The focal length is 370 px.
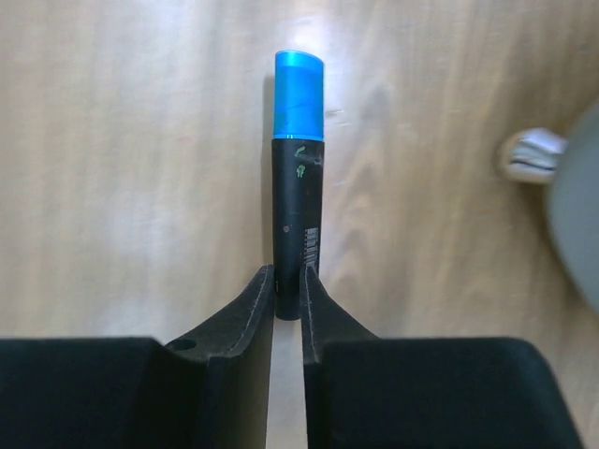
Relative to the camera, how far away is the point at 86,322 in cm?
15.8

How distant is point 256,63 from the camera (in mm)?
156

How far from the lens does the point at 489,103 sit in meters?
0.174

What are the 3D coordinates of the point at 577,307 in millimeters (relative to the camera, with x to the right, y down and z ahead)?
(148, 44, 195)

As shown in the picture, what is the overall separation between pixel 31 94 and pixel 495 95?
202 millimetres

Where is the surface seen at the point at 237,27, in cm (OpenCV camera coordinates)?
(-2.7, -8.3, 15.3)

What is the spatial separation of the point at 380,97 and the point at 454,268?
9.0 cm

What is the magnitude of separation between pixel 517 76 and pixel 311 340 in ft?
0.557

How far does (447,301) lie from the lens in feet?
0.601

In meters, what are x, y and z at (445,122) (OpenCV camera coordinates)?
(0.067, -0.049, 0.171)

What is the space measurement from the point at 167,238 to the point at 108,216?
2.6cm

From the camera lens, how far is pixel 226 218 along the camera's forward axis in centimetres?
16.2

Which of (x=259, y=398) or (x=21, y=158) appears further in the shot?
(x=21, y=158)

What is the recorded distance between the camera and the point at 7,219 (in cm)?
14.8

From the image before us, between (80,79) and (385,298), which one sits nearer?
(80,79)

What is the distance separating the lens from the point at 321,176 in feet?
0.462

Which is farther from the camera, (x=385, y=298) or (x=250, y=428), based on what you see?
(x=385, y=298)

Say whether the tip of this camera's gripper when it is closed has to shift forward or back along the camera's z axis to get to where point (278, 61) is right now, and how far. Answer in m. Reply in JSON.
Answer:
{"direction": "back", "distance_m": 0.018}

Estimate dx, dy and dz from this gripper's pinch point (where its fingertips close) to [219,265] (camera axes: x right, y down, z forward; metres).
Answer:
(-0.031, -0.002, 0.015)

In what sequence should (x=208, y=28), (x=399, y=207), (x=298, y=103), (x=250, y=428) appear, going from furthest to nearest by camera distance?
(x=399, y=207), (x=208, y=28), (x=298, y=103), (x=250, y=428)

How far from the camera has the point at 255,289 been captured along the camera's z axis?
11.7 cm

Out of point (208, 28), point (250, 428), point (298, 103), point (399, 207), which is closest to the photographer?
point (250, 428)

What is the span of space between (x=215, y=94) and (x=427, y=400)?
15.0cm

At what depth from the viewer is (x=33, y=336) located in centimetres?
15.5

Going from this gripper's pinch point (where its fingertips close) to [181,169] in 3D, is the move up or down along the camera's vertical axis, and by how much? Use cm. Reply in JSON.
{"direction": "up", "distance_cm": 4.4}

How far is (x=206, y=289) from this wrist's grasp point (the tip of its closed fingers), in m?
0.041

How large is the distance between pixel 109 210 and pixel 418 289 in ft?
0.477
